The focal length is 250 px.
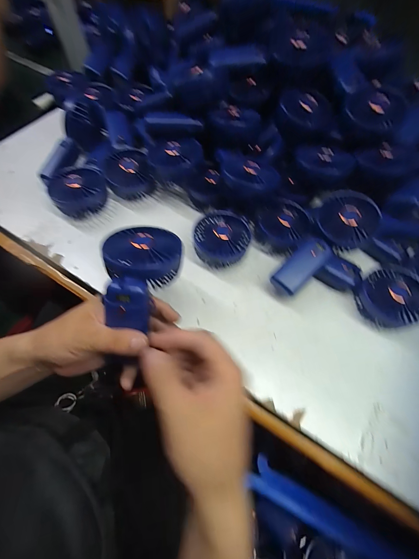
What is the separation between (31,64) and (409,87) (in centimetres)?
100.8

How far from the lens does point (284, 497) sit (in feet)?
1.333

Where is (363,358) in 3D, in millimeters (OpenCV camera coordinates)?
(210, 107, 329)

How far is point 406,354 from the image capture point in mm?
331

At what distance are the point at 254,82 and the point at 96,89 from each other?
348mm

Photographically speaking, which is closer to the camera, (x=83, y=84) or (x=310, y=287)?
(x=310, y=287)

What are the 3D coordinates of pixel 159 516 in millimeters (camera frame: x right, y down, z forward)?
(-67, 318, 328)

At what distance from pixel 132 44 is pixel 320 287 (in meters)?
0.634

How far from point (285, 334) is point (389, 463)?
0.582 feet

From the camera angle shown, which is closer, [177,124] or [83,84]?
[177,124]

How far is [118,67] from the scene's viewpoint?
0.521 meters

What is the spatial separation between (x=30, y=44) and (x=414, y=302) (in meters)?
1.202

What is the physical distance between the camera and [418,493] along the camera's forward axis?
25.9cm

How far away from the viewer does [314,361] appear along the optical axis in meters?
0.325

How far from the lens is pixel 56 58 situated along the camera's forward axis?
0.701 meters

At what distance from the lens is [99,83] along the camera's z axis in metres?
0.543

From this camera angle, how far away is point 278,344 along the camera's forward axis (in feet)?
1.092

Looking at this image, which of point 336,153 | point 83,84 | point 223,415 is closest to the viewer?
point 223,415

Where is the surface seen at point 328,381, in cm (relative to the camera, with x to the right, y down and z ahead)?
(15.4, 13.2, 31.4)

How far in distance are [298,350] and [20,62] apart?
1.065m

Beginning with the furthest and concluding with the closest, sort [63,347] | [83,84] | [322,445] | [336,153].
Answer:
[83,84] > [336,153] > [322,445] > [63,347]

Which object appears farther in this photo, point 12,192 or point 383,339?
point 12,192

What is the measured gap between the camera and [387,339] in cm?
34.1
